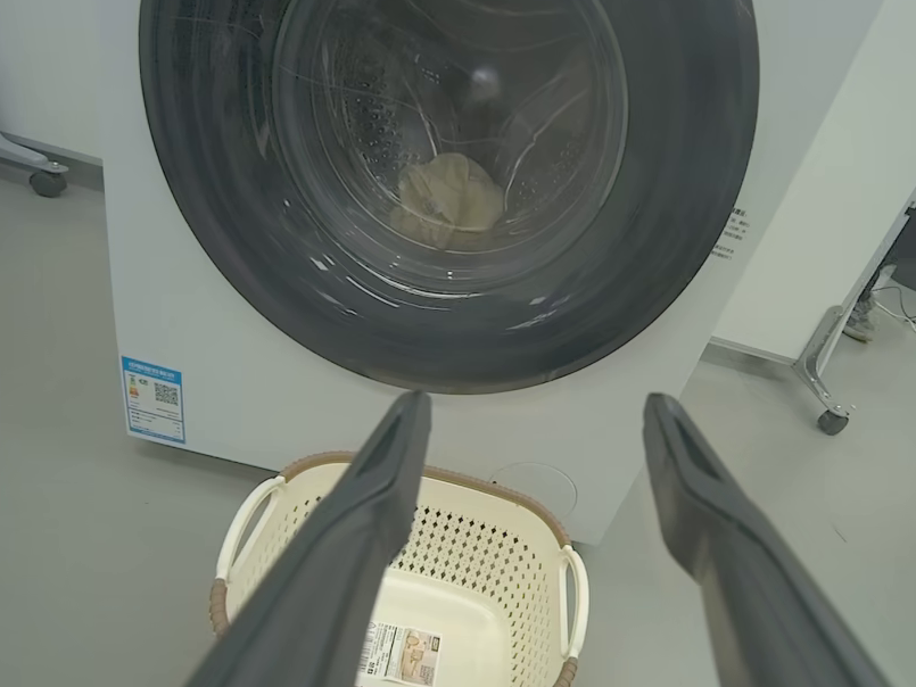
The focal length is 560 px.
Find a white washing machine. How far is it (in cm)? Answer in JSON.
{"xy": [384, 71], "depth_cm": 46.8}
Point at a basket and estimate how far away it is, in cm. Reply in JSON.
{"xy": [475, 582], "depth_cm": 58.3}
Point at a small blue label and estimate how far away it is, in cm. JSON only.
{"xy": [151, 381], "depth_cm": 57.6}
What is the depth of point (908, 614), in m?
0.774
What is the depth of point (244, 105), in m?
0.439
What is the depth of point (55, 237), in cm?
96.3
